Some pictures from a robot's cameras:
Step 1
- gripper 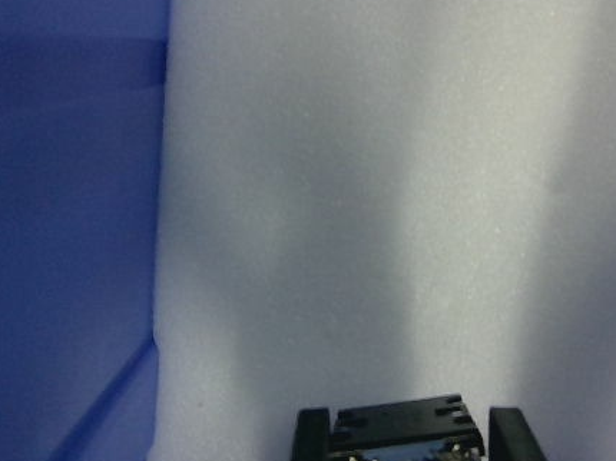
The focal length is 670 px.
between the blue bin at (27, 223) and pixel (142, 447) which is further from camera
Pixel (142, 447)
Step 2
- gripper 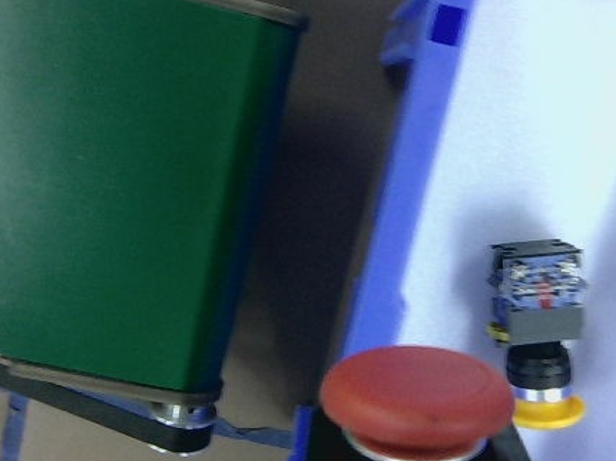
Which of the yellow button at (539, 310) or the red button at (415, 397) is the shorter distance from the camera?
The red button
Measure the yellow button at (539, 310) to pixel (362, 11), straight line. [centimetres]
Approximately 15.8 cm
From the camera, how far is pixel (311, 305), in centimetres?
Approximately 33.9 cm
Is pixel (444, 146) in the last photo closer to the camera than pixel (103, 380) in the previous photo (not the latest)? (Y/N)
N
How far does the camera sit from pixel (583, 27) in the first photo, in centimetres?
Approximately 16.2 cm
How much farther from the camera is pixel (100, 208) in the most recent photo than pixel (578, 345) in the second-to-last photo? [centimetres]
6.9 cm
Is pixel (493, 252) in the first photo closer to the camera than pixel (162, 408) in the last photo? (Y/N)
Y
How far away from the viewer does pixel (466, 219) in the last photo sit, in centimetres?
Approximately 30.1 cm
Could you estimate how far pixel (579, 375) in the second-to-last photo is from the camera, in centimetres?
Approximately 18.8 cm
